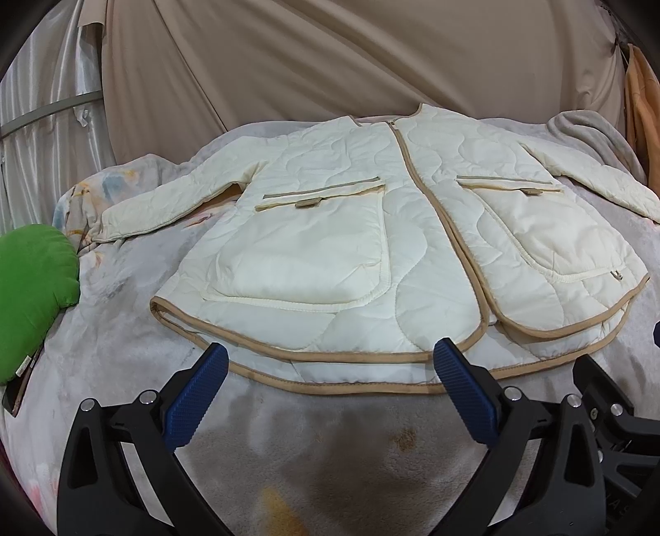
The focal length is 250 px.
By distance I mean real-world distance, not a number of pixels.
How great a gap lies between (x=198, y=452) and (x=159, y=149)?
0.833m

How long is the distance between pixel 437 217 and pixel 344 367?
156 millimetres

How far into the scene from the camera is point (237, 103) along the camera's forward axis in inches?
20.76

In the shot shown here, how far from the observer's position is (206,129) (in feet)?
1.894

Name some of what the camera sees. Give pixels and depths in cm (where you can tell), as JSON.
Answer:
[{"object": "green cushion", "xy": [33, 289]}, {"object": "grey fleece blanket", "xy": [338, 445], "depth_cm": 10.5}]

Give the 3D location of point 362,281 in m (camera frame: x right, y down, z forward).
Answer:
(0.021, 0.009, 0.165)

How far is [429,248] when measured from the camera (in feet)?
0.595

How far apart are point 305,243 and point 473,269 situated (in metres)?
0.130

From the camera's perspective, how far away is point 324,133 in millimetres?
497

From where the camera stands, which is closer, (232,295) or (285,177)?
(232,295)

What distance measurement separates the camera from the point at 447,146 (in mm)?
354

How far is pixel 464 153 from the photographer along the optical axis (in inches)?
12.78

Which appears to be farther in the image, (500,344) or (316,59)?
(316,59)

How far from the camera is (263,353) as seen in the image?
0.142 metres

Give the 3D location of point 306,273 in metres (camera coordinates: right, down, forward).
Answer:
(-0.016, 0.003, 0.177)

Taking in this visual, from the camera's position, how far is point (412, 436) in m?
0.101

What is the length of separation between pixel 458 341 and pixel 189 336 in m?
0.187

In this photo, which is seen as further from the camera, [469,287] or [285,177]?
[285,177]
